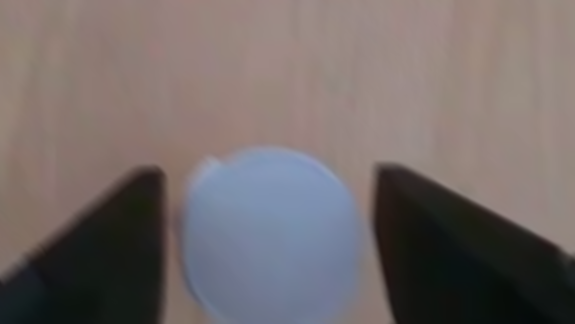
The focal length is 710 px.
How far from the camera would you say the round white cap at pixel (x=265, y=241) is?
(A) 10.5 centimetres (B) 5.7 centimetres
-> (A)
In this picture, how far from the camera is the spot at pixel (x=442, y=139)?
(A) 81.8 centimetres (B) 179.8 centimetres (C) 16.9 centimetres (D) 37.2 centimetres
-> (C)
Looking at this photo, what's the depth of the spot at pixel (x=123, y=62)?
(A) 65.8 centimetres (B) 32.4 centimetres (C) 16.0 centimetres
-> (C)
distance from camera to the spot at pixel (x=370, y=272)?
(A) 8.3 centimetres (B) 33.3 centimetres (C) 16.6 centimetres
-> (C)
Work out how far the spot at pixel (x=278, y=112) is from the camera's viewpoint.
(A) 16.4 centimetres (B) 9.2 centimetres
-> (A)
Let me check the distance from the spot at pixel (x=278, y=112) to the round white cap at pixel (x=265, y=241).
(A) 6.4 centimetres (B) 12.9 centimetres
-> (A)
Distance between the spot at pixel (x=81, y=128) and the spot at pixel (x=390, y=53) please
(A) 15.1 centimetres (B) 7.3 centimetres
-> (B)
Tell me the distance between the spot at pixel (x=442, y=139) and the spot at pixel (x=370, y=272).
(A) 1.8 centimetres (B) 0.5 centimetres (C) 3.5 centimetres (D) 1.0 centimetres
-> (C)
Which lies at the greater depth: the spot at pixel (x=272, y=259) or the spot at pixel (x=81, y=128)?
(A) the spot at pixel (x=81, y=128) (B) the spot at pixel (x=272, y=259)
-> (A)
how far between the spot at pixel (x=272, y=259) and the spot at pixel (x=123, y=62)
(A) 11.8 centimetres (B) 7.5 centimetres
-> (B)
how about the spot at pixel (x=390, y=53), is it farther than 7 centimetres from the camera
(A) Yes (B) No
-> (A)
